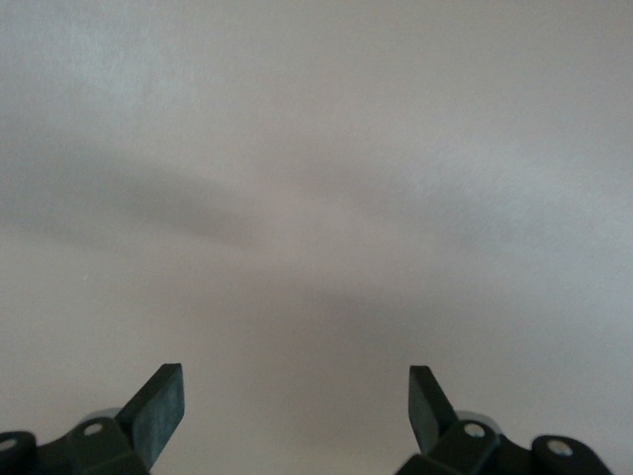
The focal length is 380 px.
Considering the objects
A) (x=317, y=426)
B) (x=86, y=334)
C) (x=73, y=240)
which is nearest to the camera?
(x=73, y=240)

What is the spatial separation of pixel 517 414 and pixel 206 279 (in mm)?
303

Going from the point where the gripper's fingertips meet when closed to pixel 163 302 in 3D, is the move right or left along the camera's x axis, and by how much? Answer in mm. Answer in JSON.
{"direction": "left", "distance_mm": 105}

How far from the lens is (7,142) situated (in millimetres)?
241

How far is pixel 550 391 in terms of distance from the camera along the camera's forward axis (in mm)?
344

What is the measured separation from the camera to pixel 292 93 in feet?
0.819

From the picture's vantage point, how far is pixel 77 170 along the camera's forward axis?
25.0cm

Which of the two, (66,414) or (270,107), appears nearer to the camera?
(270,107)

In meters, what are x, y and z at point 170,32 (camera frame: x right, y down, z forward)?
(-0.091, -0.128, 0.233)

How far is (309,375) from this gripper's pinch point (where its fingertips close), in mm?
156

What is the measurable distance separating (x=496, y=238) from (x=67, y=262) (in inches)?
12.39

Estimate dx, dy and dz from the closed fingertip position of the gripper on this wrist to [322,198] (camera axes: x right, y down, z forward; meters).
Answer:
(0.013, -0.093, 0.108)

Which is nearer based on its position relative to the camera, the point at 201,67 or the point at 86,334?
the point at 201,67

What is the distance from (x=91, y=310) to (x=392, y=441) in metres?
0.274

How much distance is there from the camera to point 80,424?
10.7cm

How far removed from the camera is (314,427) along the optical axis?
0.329 metres

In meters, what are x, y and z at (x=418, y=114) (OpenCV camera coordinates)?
(0.068, -0.087, 0.262)

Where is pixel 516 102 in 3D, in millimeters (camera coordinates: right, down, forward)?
(138, -97, 266)

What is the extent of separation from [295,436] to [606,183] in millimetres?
324

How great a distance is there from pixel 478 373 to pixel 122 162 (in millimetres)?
325

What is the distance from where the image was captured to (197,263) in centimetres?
27.7

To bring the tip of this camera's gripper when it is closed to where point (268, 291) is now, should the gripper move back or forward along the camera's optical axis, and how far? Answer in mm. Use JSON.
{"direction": "forward", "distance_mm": 124}

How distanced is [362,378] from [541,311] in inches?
6.29

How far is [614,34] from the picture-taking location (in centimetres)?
25.9

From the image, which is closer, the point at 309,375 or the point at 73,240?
the point at 73,240

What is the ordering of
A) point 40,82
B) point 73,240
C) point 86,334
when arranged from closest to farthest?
point 40,82 → point 73,240 → point 86,334

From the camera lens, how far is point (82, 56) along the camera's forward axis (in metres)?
0.232
